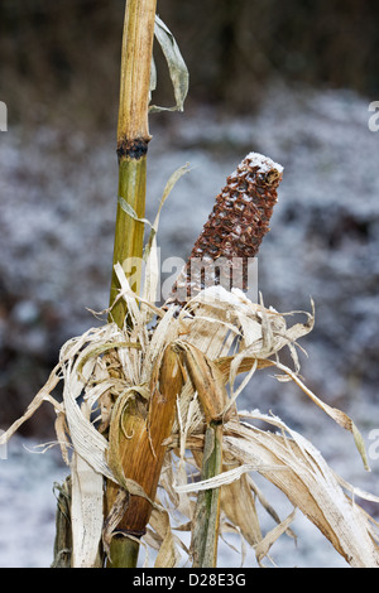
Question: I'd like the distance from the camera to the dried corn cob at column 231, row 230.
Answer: 63.2 centimetres

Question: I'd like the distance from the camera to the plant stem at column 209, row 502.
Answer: 59.5 centimetres

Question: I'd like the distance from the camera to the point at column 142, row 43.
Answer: 62.8 centimetres

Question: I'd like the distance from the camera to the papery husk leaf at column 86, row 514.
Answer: 62.8 centimetres

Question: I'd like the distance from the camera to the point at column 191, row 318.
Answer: 65.6 centimetres

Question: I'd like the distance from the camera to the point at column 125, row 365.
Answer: 64.8 centimetres

